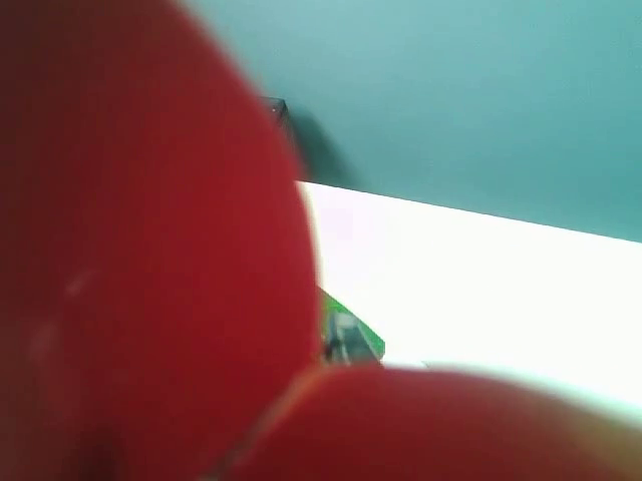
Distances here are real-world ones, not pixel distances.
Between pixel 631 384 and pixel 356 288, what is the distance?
18.5 cm

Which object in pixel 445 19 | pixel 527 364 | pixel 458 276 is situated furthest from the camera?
pixel 445 19

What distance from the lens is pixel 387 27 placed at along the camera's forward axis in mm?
652

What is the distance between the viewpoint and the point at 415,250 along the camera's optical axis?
39.2 cm

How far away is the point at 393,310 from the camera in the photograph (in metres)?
0.362

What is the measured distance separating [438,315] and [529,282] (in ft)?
0.228

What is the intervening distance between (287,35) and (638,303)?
22.74 inches

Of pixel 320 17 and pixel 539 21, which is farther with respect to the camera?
pixel 320 17

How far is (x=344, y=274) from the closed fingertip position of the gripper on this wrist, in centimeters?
27.2

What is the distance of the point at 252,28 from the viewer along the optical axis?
2.466 ft

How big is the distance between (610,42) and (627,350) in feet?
1.258

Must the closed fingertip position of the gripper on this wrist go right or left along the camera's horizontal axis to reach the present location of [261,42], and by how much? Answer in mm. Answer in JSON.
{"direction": "left", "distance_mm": 90}

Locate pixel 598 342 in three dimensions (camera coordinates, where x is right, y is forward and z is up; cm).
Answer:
(17.9, 32.2, -8.0)

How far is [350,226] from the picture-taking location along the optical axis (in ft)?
1.375

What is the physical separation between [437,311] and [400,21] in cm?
42.7

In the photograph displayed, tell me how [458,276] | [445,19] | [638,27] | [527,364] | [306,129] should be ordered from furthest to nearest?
[306,129] → [445,19] → [638,27] → [458,276] → [527,364]

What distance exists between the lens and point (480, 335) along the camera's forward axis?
1.112ft

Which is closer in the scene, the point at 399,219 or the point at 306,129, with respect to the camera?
the point at 399,219

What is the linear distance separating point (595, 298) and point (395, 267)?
137mm

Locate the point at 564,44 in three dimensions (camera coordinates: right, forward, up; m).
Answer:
(0.280, 0.572, 0.200)

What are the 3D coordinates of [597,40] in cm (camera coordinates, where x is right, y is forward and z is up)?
(30.7, 55.2, 19.8)

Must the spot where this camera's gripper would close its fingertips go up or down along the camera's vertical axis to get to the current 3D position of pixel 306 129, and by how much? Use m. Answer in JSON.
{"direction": "up", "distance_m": 0.195}

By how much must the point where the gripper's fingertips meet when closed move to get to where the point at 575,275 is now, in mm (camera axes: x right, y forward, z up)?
(182, 234, -8)

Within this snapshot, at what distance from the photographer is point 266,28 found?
73.8 cm

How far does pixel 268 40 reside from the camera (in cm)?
75.7

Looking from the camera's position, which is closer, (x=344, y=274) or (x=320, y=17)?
(x=344, y=274)

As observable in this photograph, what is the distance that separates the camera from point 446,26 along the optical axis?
0.614m
